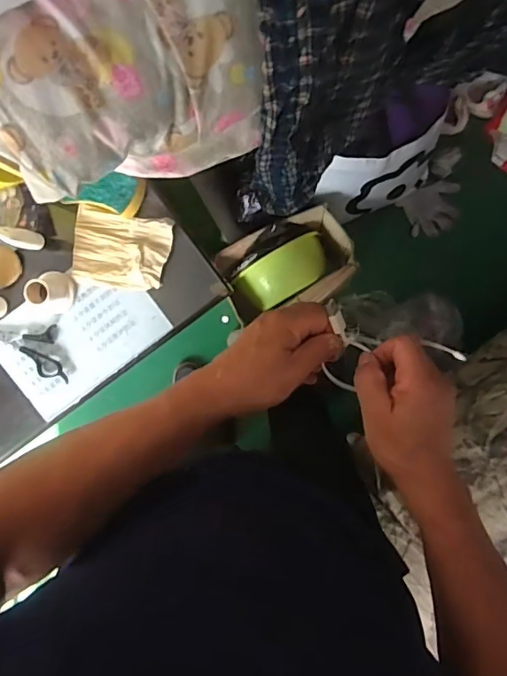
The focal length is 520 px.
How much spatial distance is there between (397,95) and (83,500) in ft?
3.34

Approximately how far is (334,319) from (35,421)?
45.5cm

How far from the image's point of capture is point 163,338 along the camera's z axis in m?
0.68

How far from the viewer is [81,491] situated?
0.40 m

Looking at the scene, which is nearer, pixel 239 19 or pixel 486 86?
pixel 239 19

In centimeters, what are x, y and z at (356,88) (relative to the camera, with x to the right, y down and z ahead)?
(9.3, -22.4, 46.4)

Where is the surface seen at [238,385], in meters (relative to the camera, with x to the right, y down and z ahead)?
(-0.012, 0.039, 0.426)

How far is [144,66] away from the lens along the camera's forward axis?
1.259ft

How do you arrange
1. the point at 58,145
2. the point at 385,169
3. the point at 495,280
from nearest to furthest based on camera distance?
the point at 58,145, the point at 385,169, the point at 495,280

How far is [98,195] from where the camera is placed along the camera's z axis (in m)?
0.64

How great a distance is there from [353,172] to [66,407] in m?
0.82

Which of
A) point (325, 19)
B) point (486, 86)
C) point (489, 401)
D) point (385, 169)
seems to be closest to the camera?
point (325, 19)

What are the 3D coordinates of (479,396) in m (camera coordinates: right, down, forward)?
(0.457, 0.118, 1.045)

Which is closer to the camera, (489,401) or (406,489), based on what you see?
(406,489)

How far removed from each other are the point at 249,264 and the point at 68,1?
86.7cm

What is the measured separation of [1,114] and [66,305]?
31.7cm

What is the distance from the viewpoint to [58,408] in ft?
2.24

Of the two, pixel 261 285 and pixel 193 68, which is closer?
pixel 193 68

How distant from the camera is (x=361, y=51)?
0.41 meters

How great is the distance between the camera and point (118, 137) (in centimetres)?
40.4

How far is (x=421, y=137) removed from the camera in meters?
1.14

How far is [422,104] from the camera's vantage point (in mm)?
1078
